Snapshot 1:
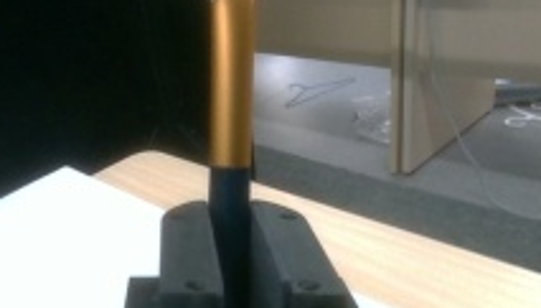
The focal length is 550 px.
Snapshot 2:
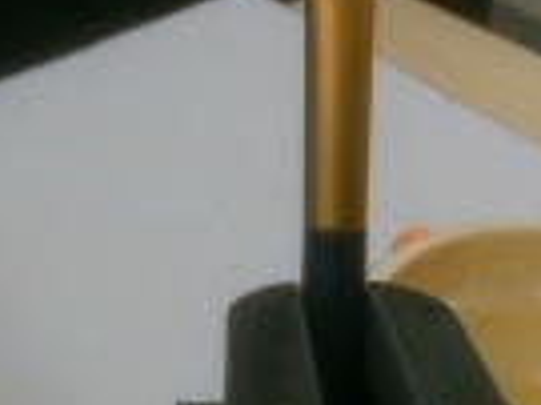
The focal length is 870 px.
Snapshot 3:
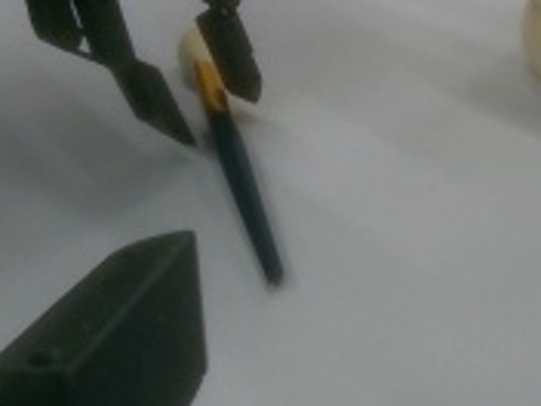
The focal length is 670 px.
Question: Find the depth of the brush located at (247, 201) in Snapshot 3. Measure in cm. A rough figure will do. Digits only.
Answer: 26

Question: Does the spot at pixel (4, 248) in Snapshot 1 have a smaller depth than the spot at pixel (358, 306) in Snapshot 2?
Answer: no

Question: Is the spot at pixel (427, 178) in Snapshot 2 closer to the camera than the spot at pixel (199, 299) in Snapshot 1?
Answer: no

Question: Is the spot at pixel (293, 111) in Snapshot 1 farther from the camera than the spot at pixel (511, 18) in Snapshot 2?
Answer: yes

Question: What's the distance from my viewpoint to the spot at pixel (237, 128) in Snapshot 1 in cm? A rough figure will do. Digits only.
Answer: 9

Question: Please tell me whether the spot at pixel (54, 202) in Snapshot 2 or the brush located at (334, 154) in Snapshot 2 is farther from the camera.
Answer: spot at pixel (54, 202) in Snapshot 2

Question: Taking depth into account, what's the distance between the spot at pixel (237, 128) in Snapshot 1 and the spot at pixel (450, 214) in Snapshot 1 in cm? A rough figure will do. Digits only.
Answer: 153

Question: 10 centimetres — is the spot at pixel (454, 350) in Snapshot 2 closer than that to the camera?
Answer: yes

